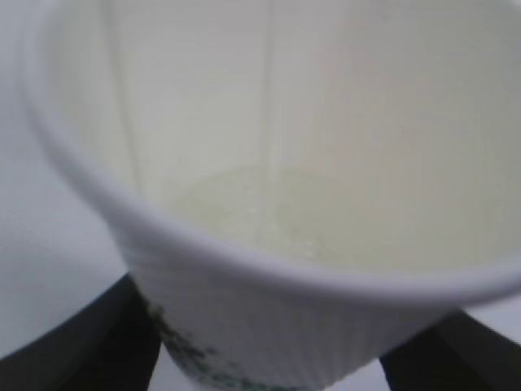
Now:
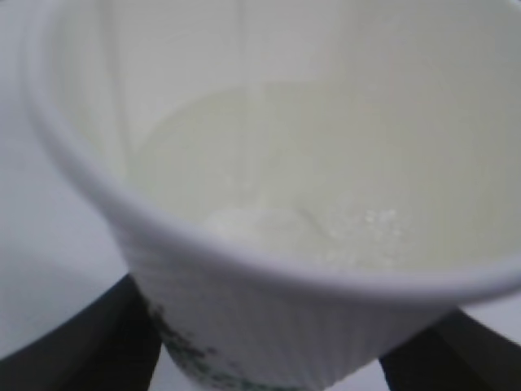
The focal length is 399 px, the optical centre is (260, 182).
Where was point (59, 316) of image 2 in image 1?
[61, 303]
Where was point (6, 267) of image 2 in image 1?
[9, 255]
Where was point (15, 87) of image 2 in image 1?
[17, 74]
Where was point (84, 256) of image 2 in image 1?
[86, 244]
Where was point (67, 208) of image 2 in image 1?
[69, 196]
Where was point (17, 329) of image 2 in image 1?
[20, 316]
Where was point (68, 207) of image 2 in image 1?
[71, 195]
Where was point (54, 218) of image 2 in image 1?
[57, 206]
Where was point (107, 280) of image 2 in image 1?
[109, 268]
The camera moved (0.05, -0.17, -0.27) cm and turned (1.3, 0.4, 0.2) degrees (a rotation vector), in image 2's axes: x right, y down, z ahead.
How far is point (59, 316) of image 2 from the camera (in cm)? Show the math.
In image 1: (61, 303)
Lens distortion: small
With the camera's turn undone = (61, 303) rotated by (-1.3, -0.4, -0.2) degrees = (56, 314)
Disparity in x = 56 - 59 = -3 px, too small to triangulate
Estimated depth: about 20.4 cm
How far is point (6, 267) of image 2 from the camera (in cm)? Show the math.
In image 1: (9, 255)
Lens distortion: small
With the camera's turn undone = (9, 255) rotated by (-1.3, -0.4, -0.2) degrees = (4, 266)
Disparity in x = 4 - 6 = -2 px, too small to triangulate
Estimated depth: about 22.1 cm
